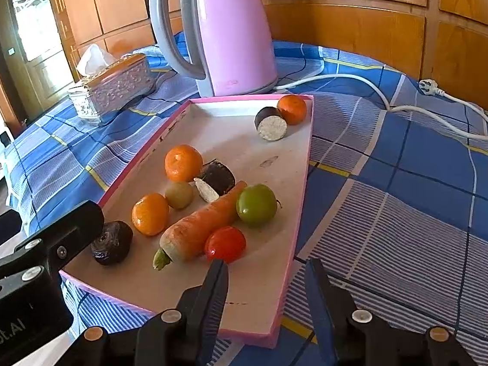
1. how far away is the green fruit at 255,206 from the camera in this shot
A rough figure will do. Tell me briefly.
Around 20 cm.
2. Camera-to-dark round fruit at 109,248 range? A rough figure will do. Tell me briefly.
Roughly 19 cm.
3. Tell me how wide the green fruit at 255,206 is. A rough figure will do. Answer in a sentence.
I'd say 3 cm.
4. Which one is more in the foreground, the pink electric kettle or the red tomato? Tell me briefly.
Should be the red tomato.
